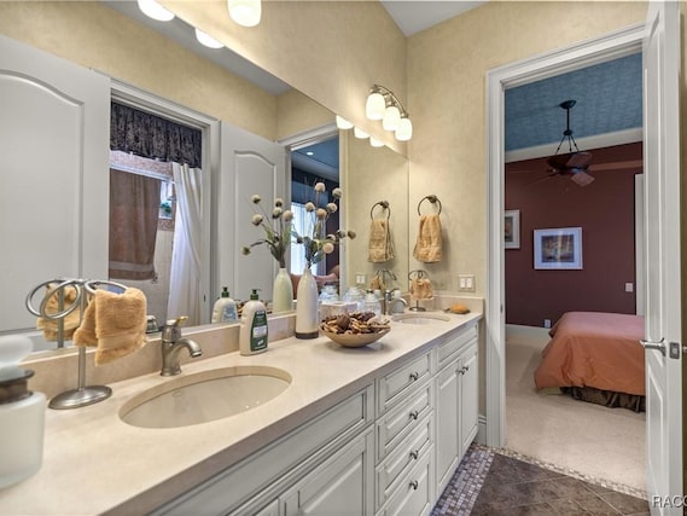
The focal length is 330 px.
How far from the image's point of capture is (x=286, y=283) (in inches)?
62.5

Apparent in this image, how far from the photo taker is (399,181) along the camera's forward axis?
265 centimetres

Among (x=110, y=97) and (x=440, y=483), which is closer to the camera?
(x=110, y=97)

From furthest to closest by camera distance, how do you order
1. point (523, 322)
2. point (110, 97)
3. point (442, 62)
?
point (523, 322), point (442, 62), point (110, 97)

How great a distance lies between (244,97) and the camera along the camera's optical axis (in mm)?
1494

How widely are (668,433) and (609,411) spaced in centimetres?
199

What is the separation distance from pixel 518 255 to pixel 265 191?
4813 mm

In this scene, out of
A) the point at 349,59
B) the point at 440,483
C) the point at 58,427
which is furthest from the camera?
the point at 349,59

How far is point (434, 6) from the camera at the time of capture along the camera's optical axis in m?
2.38

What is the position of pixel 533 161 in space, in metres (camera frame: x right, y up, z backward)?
(2.91, 1.48, -4.93)

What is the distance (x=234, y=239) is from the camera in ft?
4.66

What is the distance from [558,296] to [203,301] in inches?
203

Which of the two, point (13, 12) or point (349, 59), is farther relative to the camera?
point (349, 59)

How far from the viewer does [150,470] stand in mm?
573

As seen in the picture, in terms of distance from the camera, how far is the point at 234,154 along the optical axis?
4.77 feet

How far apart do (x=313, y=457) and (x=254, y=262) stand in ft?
2.83

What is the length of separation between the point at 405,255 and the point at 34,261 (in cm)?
222

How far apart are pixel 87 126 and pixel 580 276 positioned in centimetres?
557

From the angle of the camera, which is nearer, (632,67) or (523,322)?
(632,67)

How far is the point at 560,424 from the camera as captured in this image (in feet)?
7.97

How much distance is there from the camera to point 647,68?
1.51 metres

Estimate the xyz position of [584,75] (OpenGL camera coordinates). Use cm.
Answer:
(222, 167, -294)

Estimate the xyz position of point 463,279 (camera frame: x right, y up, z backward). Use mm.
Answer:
(878, -158, -2374)
